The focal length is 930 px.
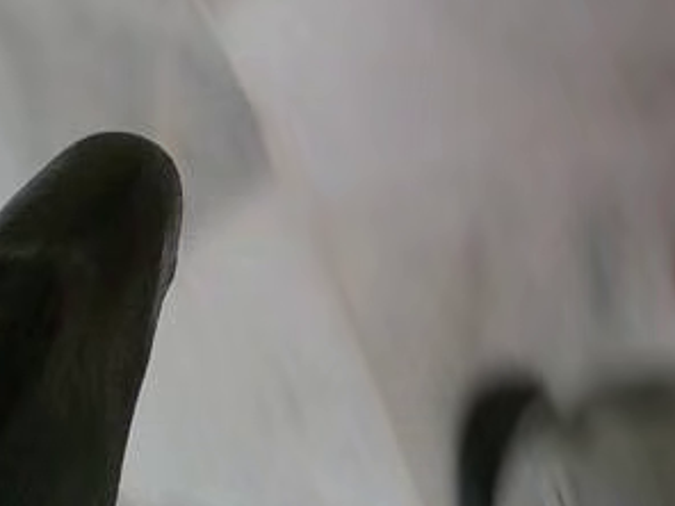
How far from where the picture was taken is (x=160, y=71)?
660mm

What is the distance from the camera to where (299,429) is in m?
0.63

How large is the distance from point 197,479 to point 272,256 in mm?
154

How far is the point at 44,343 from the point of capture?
6.8 cm

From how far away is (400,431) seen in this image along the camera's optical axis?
62.1cm

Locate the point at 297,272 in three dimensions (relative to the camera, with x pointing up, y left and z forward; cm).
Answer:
(-1.2, 2.7, 63.6)

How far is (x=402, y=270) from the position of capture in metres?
0.63

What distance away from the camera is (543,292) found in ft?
2.03

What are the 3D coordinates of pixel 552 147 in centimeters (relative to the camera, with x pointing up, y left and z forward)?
(7.3, -14.9, 62.8)

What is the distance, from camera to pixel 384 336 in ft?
2.06

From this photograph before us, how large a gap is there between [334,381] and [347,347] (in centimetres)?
2.4

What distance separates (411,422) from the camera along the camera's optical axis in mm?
621

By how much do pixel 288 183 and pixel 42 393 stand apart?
579 millimetres

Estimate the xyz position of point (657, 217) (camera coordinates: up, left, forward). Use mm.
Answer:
(24, -218, 616)

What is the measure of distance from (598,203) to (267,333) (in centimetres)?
24.1

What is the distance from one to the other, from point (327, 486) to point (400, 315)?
0.395ft

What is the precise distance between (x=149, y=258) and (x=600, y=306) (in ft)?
1.83

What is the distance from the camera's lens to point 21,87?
2.207ft
